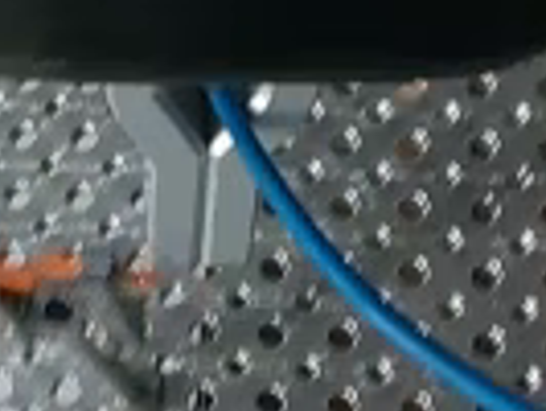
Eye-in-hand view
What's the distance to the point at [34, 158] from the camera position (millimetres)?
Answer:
384 mm
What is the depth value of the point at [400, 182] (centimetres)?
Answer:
38.0 cm
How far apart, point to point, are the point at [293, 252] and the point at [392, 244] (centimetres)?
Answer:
2.9 cm
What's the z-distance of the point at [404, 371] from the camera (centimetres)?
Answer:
36.5 cm
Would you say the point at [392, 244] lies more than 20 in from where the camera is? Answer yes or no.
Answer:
No
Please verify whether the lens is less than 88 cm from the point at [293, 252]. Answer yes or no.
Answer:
Yes
